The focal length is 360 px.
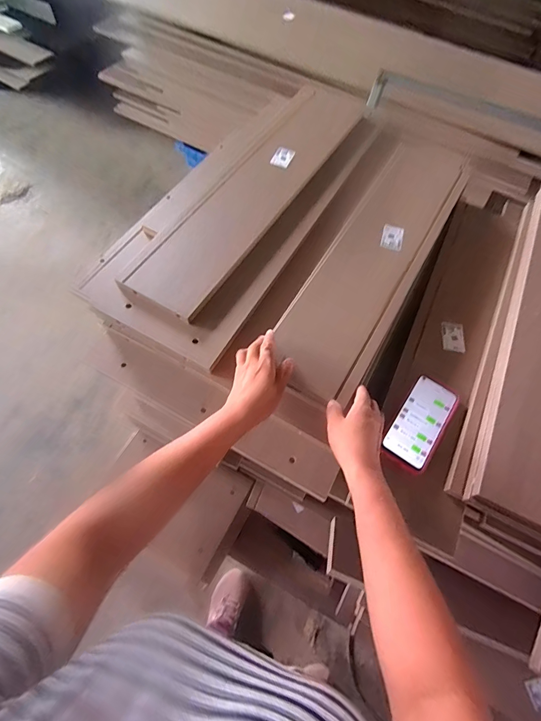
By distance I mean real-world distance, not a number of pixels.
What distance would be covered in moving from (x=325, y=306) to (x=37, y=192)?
216.1 centimetres

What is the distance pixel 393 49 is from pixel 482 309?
197.2 centimetres

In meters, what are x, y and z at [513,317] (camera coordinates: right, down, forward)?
(0.446, -0.079, 0.669)

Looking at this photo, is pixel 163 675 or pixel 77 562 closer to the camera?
pixel 163 675

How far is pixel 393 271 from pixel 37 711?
0.715 m

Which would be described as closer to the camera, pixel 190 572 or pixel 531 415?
pixel 531 415

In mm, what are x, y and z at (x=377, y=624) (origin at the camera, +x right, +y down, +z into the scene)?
(109, 268, 369)

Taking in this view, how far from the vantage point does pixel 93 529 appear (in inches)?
14.94

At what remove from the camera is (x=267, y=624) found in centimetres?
121.6

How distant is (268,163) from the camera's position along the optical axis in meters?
0.816

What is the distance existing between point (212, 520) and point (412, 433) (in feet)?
1.726

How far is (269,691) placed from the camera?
0.922 ft

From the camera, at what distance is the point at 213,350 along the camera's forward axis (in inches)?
24.12

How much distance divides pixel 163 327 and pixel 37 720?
0.497 m

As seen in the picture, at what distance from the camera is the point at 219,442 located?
0.465m

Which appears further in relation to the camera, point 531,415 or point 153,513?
point 531,415

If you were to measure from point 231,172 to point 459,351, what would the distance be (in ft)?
1.970

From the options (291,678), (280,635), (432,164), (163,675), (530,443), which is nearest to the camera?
(163,675)

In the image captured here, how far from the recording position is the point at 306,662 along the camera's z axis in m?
1.188

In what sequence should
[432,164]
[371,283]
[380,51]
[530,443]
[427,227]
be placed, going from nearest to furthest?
[530,443], [371,283], [427,227], [432,164], [380,51]

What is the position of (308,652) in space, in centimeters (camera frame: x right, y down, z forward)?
(12.5, 96.5, 119.6)

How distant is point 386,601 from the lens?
371 mm

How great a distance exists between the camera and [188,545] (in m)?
0.827
